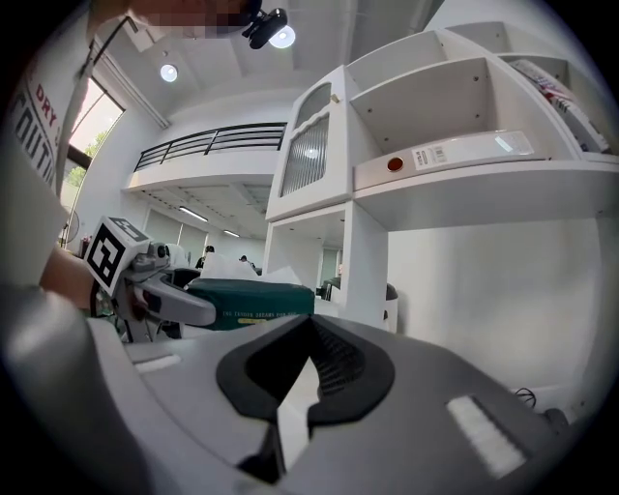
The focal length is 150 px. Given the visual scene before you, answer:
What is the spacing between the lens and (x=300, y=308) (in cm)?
16.4

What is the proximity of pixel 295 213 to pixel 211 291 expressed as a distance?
0.871 feet

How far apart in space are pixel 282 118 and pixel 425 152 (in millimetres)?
3034

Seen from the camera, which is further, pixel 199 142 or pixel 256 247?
pixel 256 247

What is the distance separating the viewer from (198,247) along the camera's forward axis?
5112 mm

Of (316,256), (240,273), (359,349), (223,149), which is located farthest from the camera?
(223,149)

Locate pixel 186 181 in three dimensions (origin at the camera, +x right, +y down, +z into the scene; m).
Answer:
(-2.476, -1.274, 2.246)

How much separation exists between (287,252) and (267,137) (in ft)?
8.89

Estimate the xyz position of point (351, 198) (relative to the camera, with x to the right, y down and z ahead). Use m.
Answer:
(0.074, -0.085, 0.254)

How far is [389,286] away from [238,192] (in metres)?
2.97

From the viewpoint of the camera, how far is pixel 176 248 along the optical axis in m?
1.14

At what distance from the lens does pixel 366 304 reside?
0.27 meters

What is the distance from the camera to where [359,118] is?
33.1 cm

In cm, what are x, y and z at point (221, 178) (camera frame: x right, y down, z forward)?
(-147.7, -111.5, 209.1)

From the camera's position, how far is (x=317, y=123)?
37.4 centimetres

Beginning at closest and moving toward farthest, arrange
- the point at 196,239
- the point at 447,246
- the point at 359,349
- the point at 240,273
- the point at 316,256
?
1. the point at 359,349
2. the point at 240,273
3. the point at 316,256
4. the point at 447,246
5. the point at 196,239

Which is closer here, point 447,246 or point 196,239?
point 447,246

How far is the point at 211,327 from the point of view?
127 mm

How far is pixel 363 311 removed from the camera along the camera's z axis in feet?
0.86

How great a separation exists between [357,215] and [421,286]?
987 millimetres

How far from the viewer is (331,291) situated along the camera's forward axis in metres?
1.16

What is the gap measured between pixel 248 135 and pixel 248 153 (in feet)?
2.55

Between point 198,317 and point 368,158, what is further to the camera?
point 368,158
